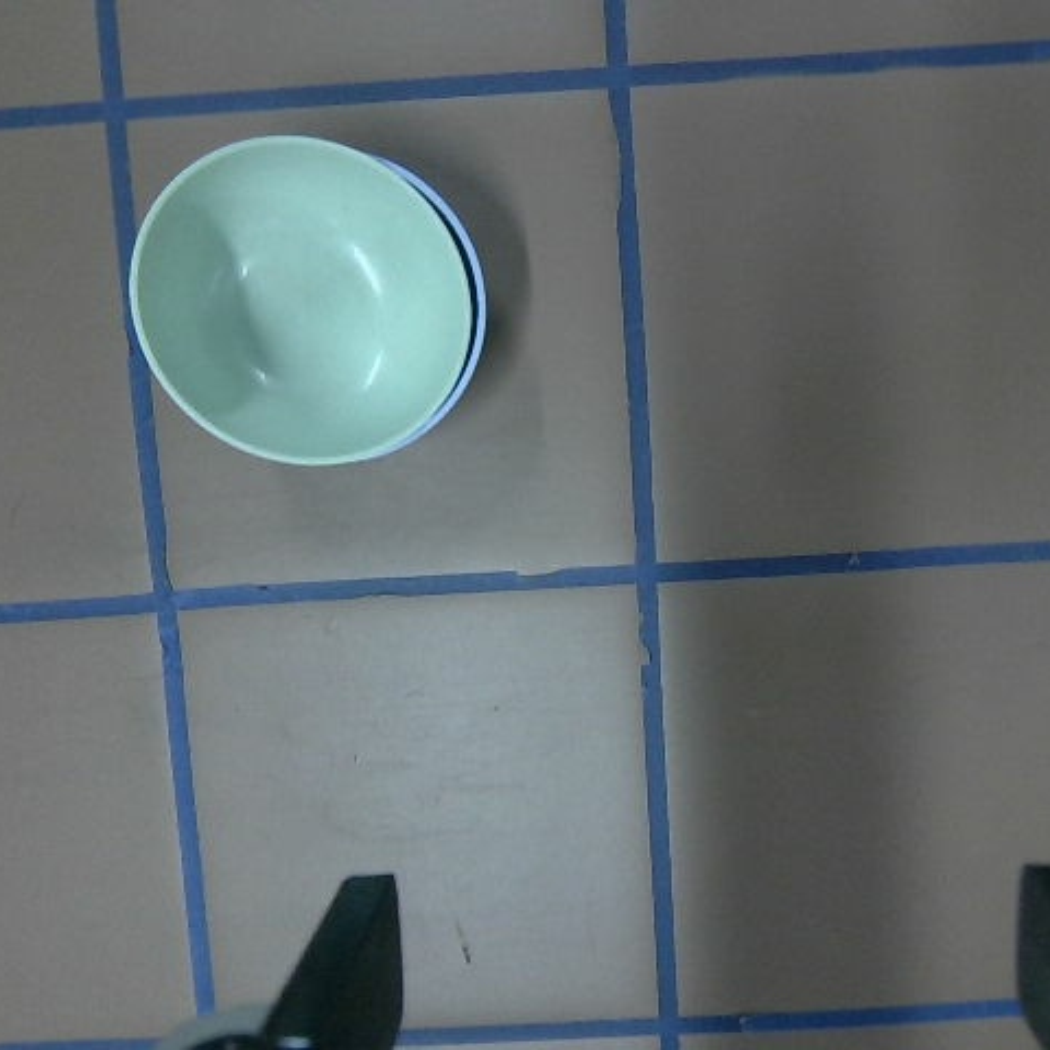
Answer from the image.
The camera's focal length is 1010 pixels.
Query: To pick up the green bowl at x=302, y=318, how wide is it across? Measure in millimeters. Just the number.
Result: 139
Query: Give me the depth of the green bowl at x=302, y=318. Measure in millimeters. Just the number.
Result: 481
